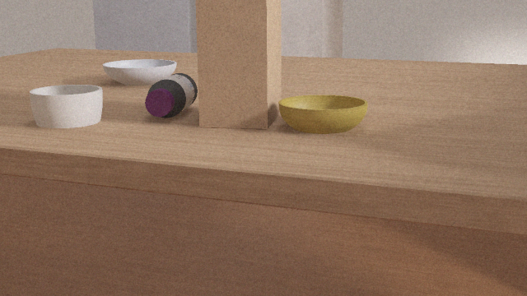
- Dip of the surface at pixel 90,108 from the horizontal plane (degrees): 85
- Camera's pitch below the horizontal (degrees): 14
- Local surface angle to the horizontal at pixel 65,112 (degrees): 84
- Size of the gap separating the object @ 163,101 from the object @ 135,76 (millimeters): 162
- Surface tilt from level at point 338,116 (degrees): 80
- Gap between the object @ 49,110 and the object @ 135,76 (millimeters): 200
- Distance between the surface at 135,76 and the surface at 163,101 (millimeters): 262
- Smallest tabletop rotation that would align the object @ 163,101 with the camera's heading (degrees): 9
